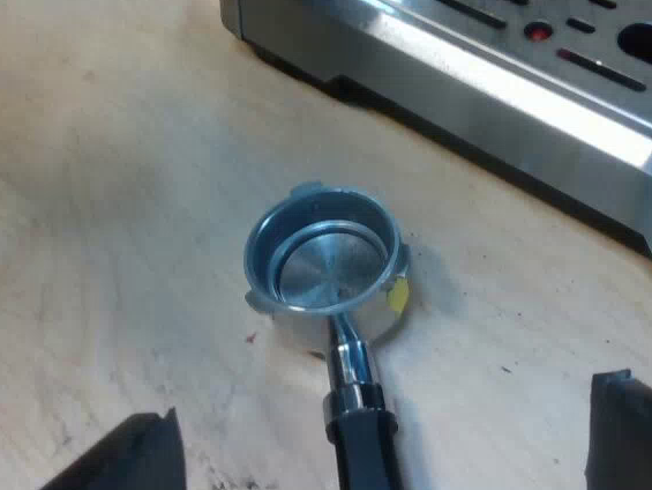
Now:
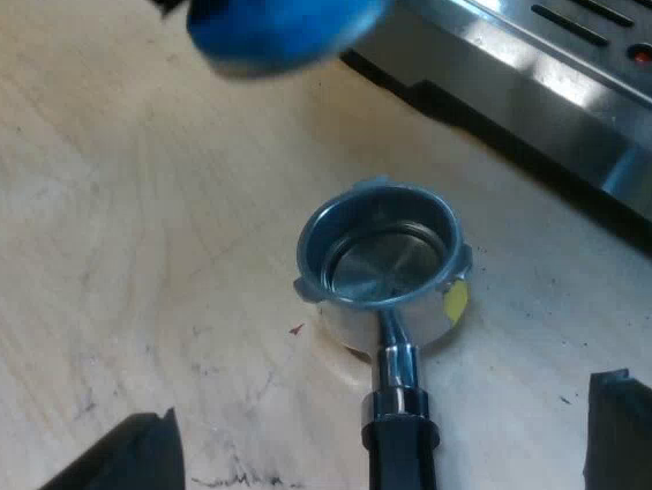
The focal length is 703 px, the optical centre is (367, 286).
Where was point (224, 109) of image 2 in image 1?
[149, 123]
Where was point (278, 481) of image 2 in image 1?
[254, 485]
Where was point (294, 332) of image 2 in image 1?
[250, 340]
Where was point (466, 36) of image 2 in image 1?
[372, 31]
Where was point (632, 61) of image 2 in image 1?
[530, 41]
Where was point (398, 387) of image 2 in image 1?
[354, 384]
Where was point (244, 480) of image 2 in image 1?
[222, 489]
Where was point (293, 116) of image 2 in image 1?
[218, 121]
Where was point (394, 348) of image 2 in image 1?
[345, 346]
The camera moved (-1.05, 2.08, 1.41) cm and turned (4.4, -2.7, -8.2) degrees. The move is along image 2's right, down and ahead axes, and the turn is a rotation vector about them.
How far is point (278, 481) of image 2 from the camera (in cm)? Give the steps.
In image 1: (254, 485)
Lens distortion: small
With the camera's turn undone = (254, 485) rotated by (-4.4, 2.7, 8.2) degrees = (254, 527)
Shift in y = 527 − 481 = 46 px
Pixels from centre = 527 − 286 = 241 px
Depth = (focal length × move down − pixels from centre × move ahead) ÷ shift = (703 × 2.08 − 241 × 1.41) ÷ 46 = (1462.24 − 339.81) ÷ 46 = 1122.43 ÷ 46 = 24.4 cm
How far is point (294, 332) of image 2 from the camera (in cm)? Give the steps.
In image 1: (250, 340)
Lens distortion: small
With the camera's turn undone = (250, 340) rotated by (-4.4, 2.7, 8.2) degrees = (273, 379)
Shift in y = 379 − 332 = 47 px
Pixels from centre = 379 − 286 = 93 px
Depth = (focal length × move down − pixels from centre × move ahead) ÷ shift = (703 × 2.08 − 93 × 1.41) ÷ 47 = (1462.24 − 131.13) ÷ 47 = 1331.11 ÷ 47 = 28.3 cm
